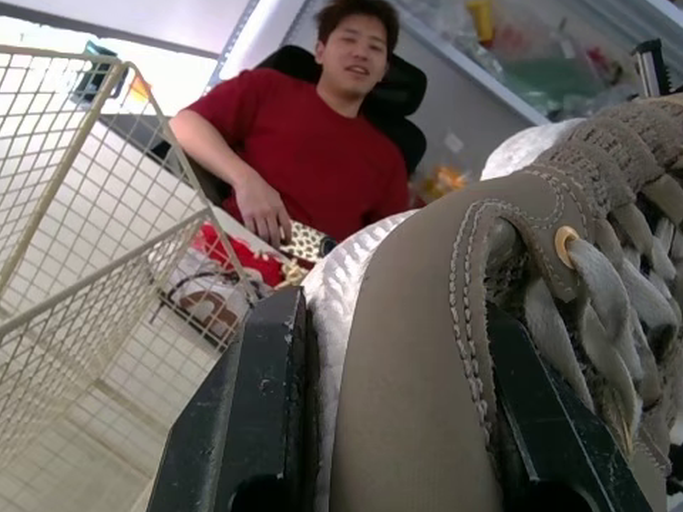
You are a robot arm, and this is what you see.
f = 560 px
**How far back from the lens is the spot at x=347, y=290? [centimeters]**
8.4

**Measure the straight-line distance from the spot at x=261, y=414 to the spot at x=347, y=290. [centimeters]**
2.6

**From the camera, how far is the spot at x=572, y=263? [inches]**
3.6

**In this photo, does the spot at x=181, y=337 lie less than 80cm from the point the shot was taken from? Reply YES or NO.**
YES

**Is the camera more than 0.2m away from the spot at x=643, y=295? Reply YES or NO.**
NO

